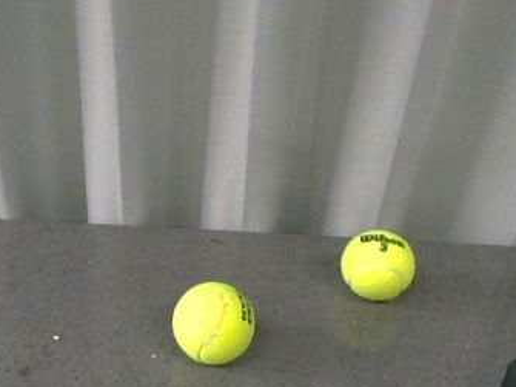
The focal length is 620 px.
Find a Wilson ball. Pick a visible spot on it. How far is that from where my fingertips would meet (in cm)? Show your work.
Where the fingertips would meet: at (239, 385), depth ≈ 10.2 cm
Wilson ball: at (376, 261), depth ≈ 57.3 cm
Ahead = object depth − fingertip depth = 57.3 − 10.2 = 47.1 cm
Right of the fingertips ≈ 16.9 cm
Down from the fingertips ≈ -1.6 cm
Distance = √(ahead² + right² + down²) = √(47.1² + 16.9² + (-1.6)²) = 50.1 cm
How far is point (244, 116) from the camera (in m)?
0.631
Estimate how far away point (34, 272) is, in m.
0.609
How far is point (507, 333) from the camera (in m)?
0.571
